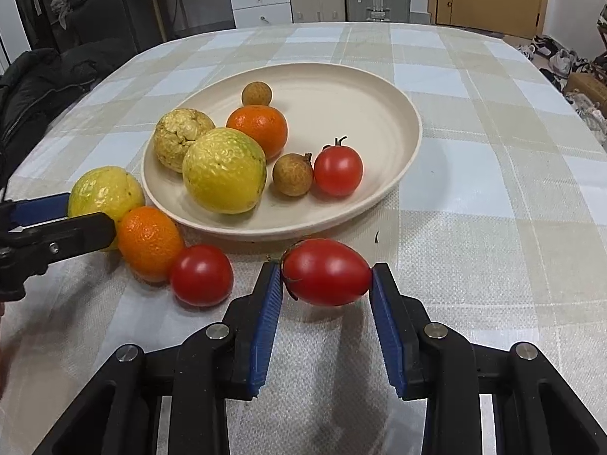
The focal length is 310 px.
<question>the small brown fruit at [291, 173] how wide
Answer in cm. Leave out the unit.</question>
<answer>2.4</answer>
<question>Which object, the cream plate at [323, 100] or the small brown fruit at [291, 173], has more distance to the camera?</question>
<answer>cream plate</answer>
<question>From the cream plate at [323, 100], how far is the checked beige cloth at [512, 225] in cm? Leave out the unit.</question>
<answer>19.0</answer>
